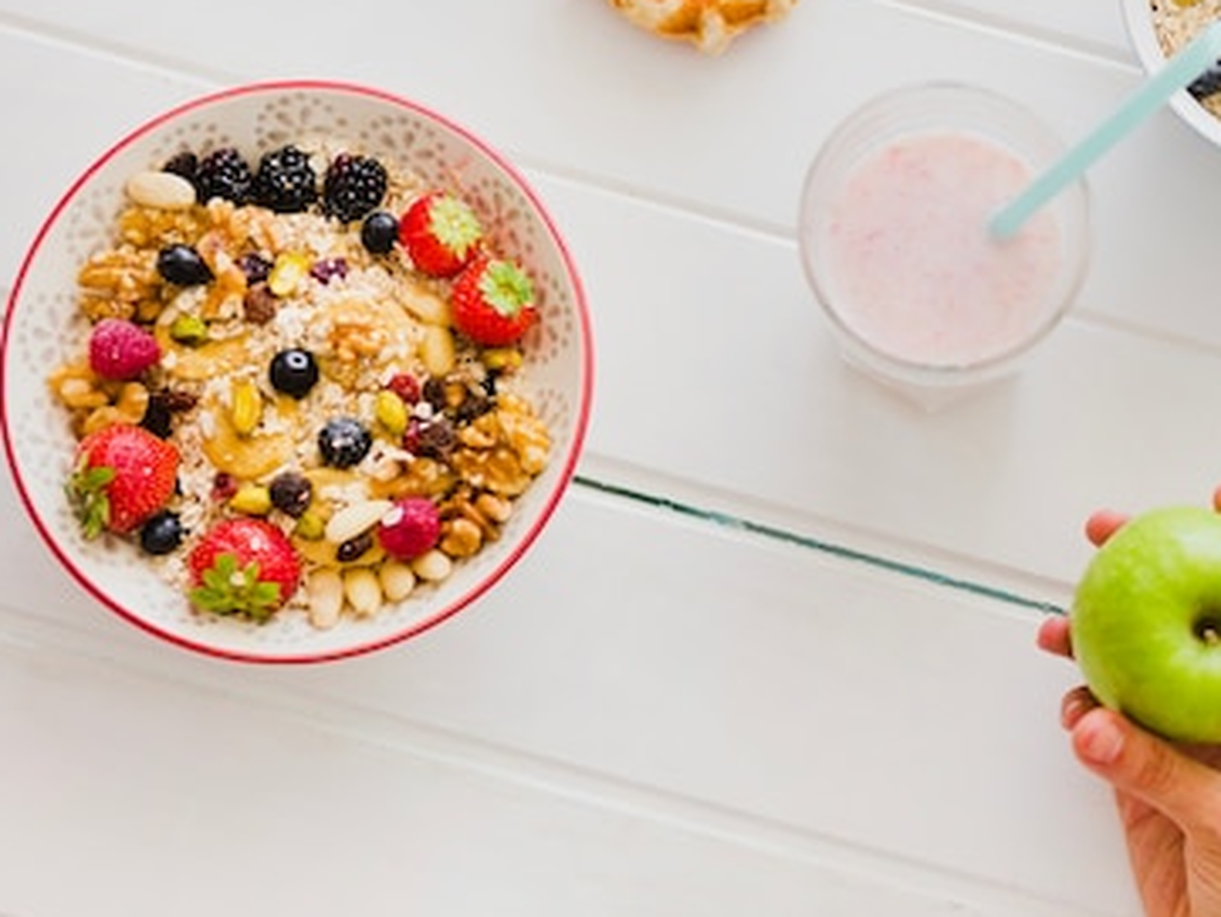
Estimate the distance that separates the white bowl at (62, 340) and the smoothie glass at (938, 238). Round it.
=> roughly 11 inches
Roughly how far is the drinking straw at (1114, 126) from the granola bowl at (292, 373) in the actual scene? Round it.
=> It comes to 11 inches.
I need the actual distance from the spot at (1006, 21) to the spot at (451, 756), not the on-screen one. Round it.
=> It comes to 12 inches.
Is the smoothie glass at (938, 238) out past 19 inches from the camera?
=> Yep
I'd like the distance from the camera to the white bowl at (62, 340). Round it.
=> It's 37 inches away.
i need the depth for the drinking straw at (1114, 126)
Round it.
=> The camera is 35 inches from the drinking straw at (1114, 126).
